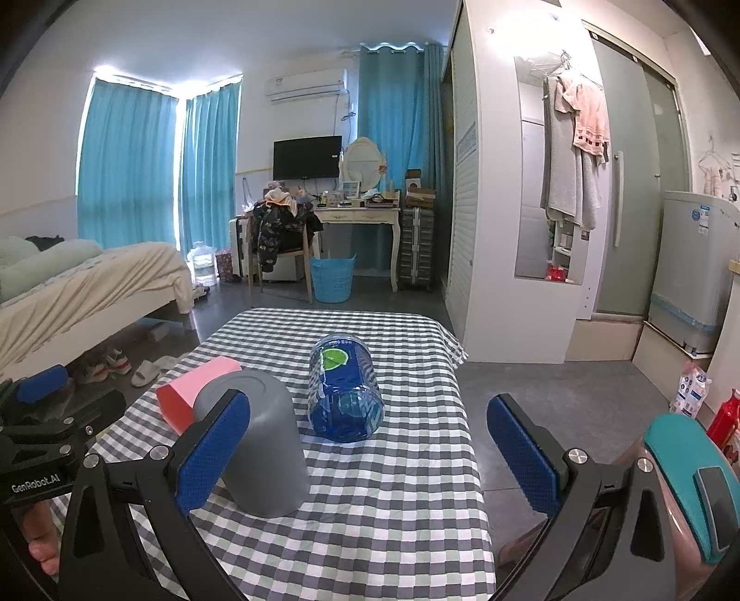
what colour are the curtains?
Teal blue

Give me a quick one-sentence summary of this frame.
A gripper view of a bedroom with a checkered-cloth table holding a few containers, plus a bed, a desk and curtains behind it.

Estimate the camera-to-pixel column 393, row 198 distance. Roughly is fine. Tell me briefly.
Maybe 2.4 m.

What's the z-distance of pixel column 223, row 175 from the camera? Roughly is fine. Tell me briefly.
Around 2.9 m.

